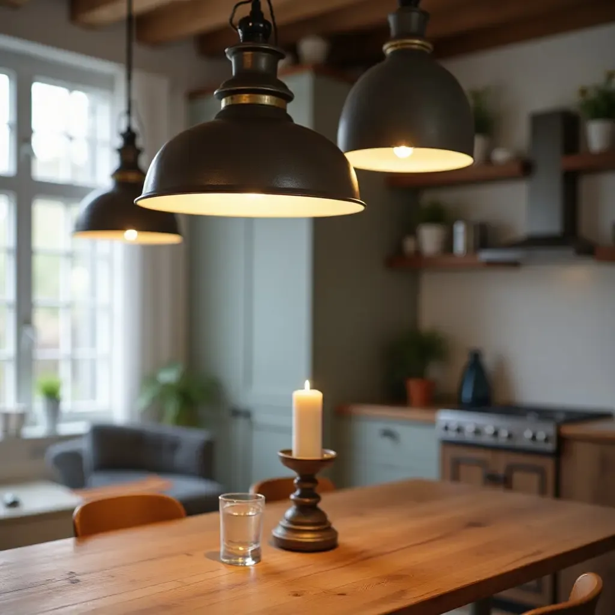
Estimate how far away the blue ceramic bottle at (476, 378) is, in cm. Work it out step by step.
Edge pixels: (475, 349), (474, 408)
True size ≈ 30.9 cm
Size in pixels = √((475 - 474)² + (408 - 349)²) = 59 px
Focal length ≈ 870 px
Distance = focal length × true size / size in pixels = 870 × 30.9 / 59 = 455.6 cm
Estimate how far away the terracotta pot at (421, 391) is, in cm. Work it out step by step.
Edge pixels: (419, 377), (419, 408)
True size ≈ 16.1 cm
Size in pixels = 408 - 377 = 31 px
Distance = focal length × true size / size in pixels = 870 × 16.1 / 31 = 451.8 cm
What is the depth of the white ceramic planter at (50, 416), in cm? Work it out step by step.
Edge pixels: (51, 397), (51, 435)
True size ≈ 19.7 cm
Size in pixels = 435 - 397 = 38 px
Distance = focal length × true size / size in pixels = 870 × 19.7 / 38 = 451.0 cm
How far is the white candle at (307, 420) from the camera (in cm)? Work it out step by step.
Edge pixels: (307, 380), (306, 459)
True size ≈ 18.2 cm
Size in pixels = √((307 - 306)² + (459 - 380)²) = 79 px
Distance = focal length × true size / size in pixels = 870 × 18.2 / 79 = 200.4 cm
